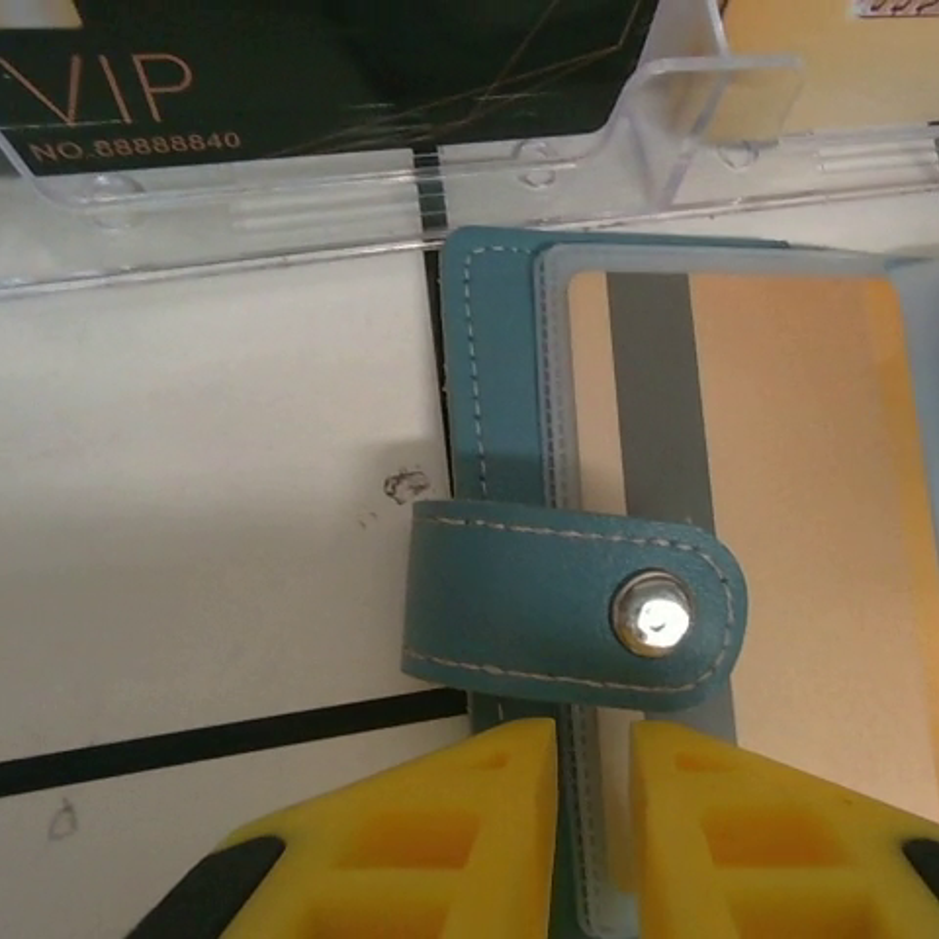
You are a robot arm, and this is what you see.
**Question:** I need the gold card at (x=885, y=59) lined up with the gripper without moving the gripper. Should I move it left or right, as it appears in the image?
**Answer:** Left

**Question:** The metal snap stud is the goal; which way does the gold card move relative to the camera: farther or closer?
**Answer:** Closer

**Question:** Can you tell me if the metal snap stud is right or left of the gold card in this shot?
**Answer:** Left

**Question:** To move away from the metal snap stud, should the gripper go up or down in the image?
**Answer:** Down

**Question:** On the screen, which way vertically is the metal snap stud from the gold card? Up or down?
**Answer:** Down

